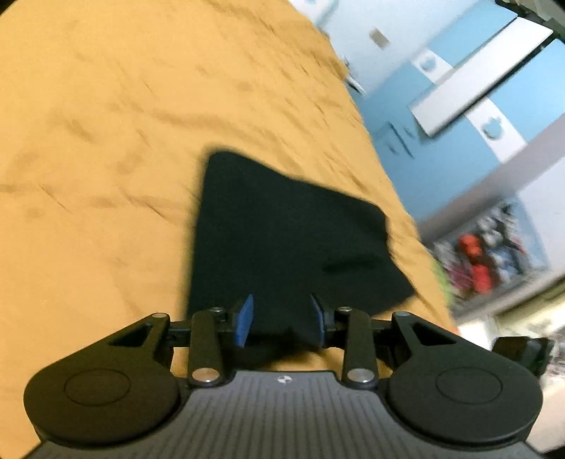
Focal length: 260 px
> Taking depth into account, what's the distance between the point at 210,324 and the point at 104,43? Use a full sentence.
The distance separating the point at 210,324 and the point at 104,43 is roughly 0.506 meters.
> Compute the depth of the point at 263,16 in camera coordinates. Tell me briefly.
The point at 263,16 is at a depth of 0.859 meters.
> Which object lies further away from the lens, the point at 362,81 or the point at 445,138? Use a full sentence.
Of the point at 362,81 and the point at 445,138, the one farther from the camera is the point at 362,81.
